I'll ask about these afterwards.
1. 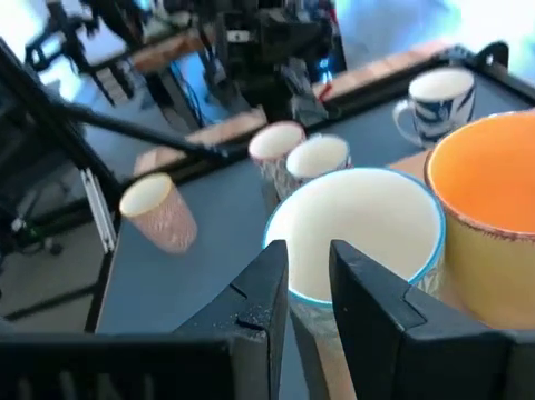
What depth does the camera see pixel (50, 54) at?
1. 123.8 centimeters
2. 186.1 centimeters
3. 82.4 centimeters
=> 2.
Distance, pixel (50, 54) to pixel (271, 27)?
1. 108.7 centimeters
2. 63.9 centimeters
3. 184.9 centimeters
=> 3.
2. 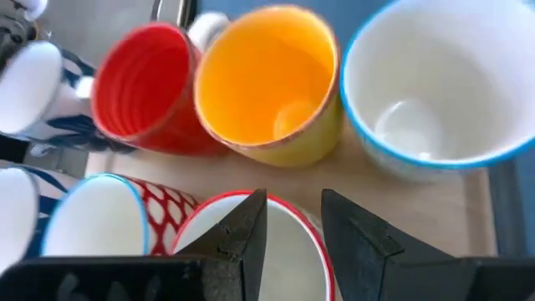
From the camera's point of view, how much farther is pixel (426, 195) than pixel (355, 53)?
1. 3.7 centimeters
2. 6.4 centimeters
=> 2.
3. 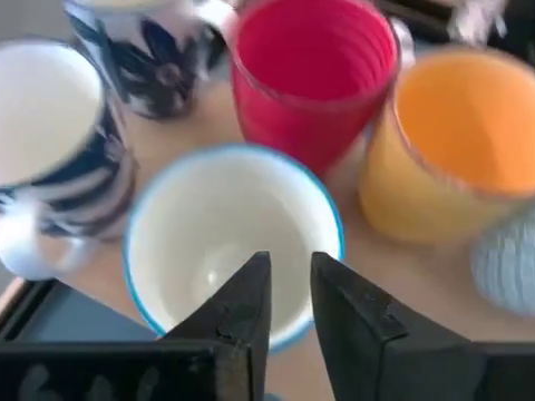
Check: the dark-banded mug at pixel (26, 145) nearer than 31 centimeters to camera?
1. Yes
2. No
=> 1.
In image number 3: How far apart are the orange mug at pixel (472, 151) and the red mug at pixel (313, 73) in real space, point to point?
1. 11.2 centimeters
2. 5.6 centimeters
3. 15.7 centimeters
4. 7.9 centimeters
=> 1.
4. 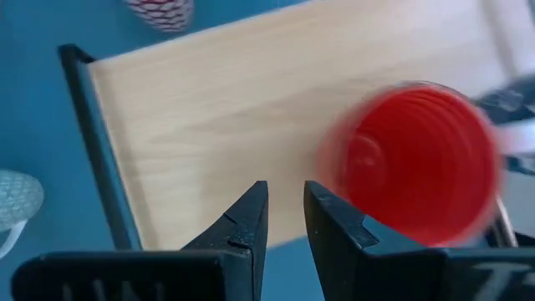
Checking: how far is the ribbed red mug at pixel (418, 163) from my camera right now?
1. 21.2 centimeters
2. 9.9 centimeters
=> 1.
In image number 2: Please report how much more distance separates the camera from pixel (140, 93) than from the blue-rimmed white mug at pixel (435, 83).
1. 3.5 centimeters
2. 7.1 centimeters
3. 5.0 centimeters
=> 3.
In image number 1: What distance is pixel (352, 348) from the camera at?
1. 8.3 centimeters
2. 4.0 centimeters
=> 1.
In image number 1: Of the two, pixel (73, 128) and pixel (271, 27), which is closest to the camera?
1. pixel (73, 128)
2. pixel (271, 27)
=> 2.
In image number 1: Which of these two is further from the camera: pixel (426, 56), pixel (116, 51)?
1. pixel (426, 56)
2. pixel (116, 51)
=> 2.
